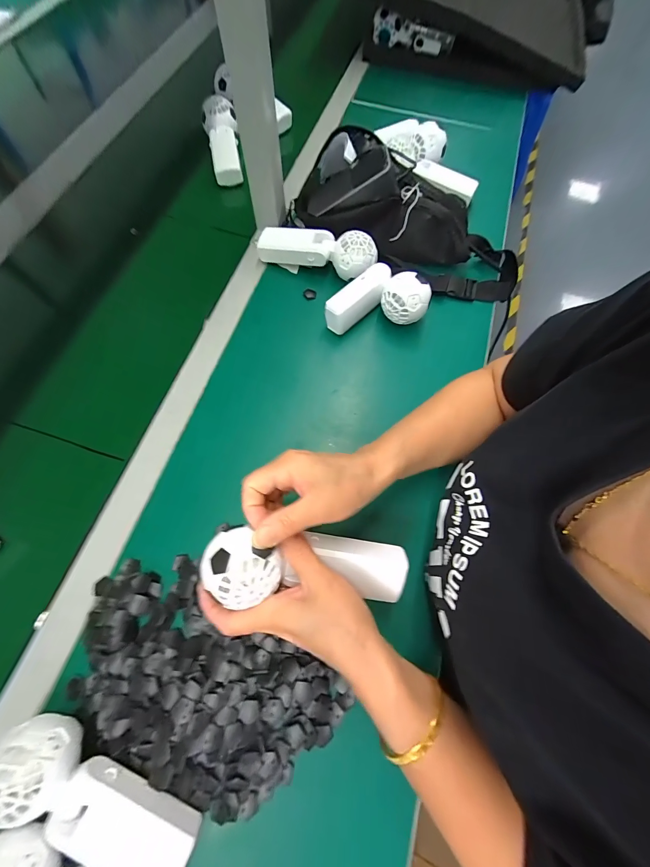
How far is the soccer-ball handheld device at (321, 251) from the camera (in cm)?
46.4
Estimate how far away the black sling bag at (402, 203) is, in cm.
46.3
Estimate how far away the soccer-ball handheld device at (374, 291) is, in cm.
43.2
